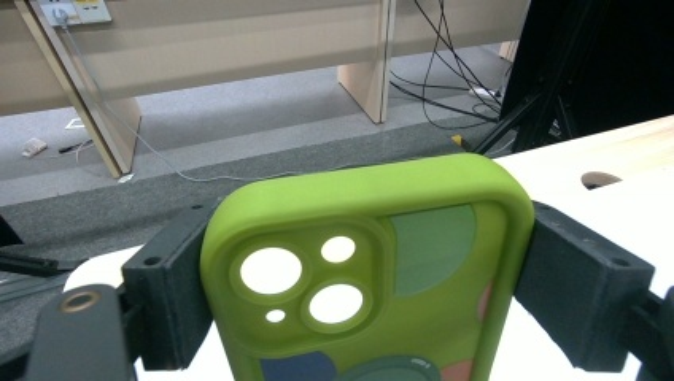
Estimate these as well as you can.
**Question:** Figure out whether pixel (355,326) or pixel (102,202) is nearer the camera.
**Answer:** pixel (355,326)

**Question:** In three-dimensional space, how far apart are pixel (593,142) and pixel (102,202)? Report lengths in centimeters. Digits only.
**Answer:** 155.3

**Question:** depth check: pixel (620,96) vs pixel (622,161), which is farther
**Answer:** pixel (620,96)

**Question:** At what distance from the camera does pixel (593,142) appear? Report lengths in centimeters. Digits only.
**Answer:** 44.2

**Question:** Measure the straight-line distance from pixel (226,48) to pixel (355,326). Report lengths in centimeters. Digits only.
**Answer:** 142.1

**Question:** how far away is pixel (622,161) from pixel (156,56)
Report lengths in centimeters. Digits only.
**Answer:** 137.4

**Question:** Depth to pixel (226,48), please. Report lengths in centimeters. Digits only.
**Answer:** 131.0

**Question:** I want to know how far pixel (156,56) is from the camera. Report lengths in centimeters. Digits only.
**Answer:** 124.2

